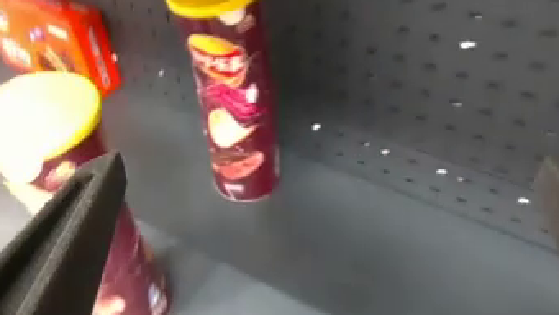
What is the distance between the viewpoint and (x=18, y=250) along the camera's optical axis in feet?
0.302

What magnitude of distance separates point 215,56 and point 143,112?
260 mm

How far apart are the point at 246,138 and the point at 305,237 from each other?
109 millimetres

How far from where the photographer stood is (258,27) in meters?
0.409

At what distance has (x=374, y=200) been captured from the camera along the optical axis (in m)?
0.525

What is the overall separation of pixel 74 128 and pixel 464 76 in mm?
275

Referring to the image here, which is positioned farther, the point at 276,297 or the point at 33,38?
the point at 33,38

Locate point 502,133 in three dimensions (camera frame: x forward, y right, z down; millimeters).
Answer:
(413, 173, -18)

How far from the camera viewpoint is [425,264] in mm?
469

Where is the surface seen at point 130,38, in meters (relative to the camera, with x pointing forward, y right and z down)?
(0.604, -0.165, -0.131)

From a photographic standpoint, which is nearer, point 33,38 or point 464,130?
point 464,130

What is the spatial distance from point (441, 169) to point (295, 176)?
153 millimetres

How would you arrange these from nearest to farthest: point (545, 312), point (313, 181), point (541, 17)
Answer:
point (541, 17), point (545, 312), point (313, 181)

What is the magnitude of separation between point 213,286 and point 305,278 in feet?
0.265

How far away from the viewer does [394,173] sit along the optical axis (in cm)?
49.9

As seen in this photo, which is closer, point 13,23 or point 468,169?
point 468,169

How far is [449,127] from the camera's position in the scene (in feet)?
1.428

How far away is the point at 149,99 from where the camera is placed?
656mm

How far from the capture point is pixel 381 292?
45.2 cm

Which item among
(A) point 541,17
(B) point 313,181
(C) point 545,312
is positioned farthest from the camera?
(B) point 313,181

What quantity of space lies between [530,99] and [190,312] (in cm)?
31.6

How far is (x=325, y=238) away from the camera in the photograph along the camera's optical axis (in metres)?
0.498

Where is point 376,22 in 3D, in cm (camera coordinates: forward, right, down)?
(41.2, 7.4, -10.3)
